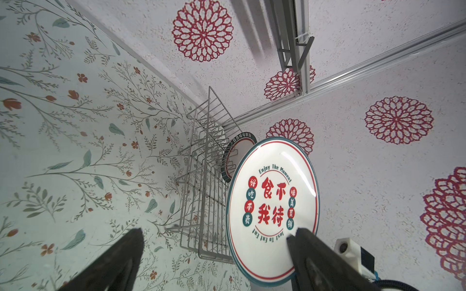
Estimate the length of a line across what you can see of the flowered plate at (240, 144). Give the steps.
Actual size ≈ 18.8 cm
Opposite edges: (221, 173), (249, 132)
Size in the image = √((249 - 221)² + (173 - 132)²) = 50 px
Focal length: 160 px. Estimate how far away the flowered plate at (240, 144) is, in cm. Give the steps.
Distance from the camera = focal length × actual size / size in the image = 160 × 18.8 / 50 = 60.2 cm
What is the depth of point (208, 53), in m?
0.52
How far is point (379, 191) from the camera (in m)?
0.55
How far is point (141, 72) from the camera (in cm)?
43.3
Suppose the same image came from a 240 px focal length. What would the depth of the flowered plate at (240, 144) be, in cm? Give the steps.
Distance from the camera = focal length × actual size / size in the image = 240 × 18.8 / 50 = 90.2 cm
